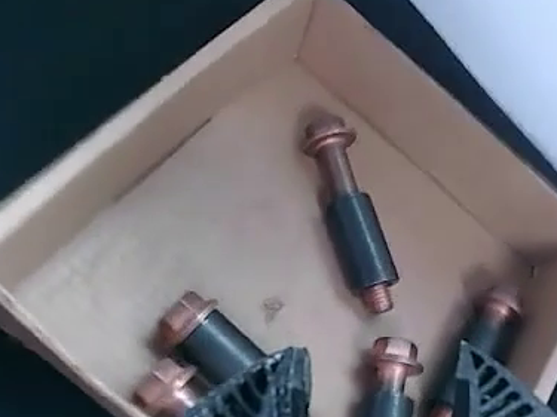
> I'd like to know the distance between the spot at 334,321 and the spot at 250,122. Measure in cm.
about 8.6 cm
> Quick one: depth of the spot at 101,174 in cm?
about 21.5 cm
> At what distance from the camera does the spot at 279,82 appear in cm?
about 28.5 cm
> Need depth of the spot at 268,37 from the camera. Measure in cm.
about 25.2 cm
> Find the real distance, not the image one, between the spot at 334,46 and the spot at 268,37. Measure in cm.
about 3.6 cm
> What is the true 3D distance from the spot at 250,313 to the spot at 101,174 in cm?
about 6.8 cm
